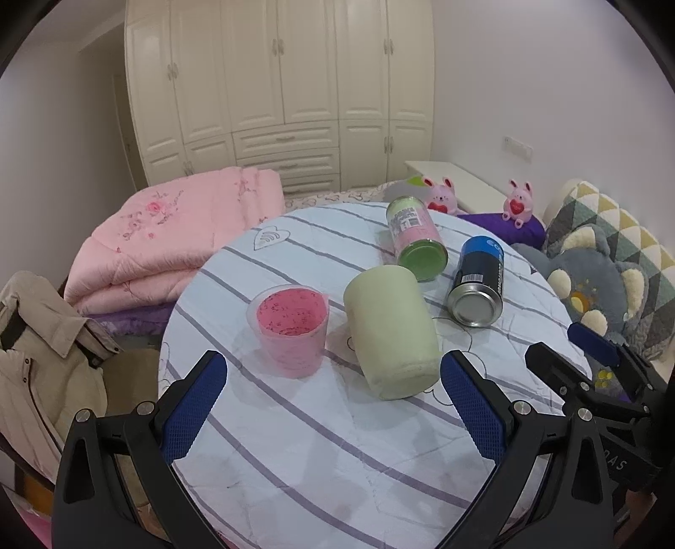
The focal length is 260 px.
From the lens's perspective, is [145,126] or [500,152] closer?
[500,152]

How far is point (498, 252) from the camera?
281 millimetres

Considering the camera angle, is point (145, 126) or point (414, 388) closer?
point (414, 388)

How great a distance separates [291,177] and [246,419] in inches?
77.65

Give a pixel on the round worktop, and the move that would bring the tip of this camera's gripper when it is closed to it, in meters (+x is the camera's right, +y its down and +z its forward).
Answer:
[320,455], offset (-0.009, 0.107, 0.042)

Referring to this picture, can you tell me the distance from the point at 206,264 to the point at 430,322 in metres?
0.339

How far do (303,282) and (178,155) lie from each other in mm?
1956

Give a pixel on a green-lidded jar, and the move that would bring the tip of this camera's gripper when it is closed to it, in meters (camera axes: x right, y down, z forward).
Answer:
(416,238), offset (0.101, -0.083, 0.170)

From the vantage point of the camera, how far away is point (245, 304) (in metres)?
0.309

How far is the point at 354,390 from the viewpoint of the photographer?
22.1cm

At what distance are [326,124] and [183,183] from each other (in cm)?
111.7

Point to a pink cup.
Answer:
(291, 330)

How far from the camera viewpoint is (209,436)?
0.179 meters

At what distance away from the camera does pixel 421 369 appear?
0.587ft

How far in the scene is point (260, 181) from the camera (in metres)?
1.323

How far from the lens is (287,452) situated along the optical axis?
0.174 metres

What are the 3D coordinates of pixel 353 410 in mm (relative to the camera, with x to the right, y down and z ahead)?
(18, 115, 205)

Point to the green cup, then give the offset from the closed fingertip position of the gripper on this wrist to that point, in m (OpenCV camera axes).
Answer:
(390, 332), offset (0.046, 0.008, 0.068)

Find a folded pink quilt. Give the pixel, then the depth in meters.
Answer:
(177,236), 0.772 meters

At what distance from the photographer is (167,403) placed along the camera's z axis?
0.066 meters

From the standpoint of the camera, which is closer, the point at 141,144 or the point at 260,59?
the point at 260,59

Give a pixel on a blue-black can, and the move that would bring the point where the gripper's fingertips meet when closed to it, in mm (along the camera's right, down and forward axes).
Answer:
(479,287), offset (151, -25, 107)

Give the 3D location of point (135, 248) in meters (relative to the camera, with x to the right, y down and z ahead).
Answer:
(-0.675, -0.102, 0.702)
